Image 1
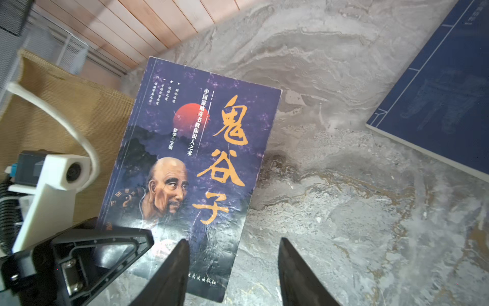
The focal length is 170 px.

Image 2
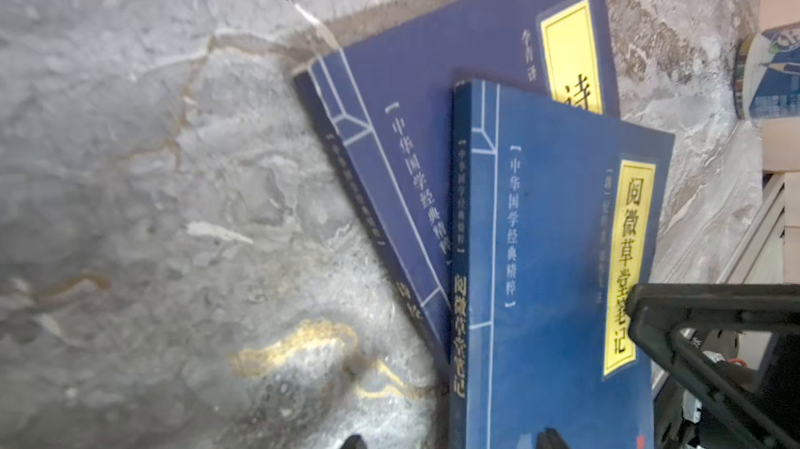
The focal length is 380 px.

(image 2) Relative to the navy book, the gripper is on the left.
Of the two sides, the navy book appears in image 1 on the right.
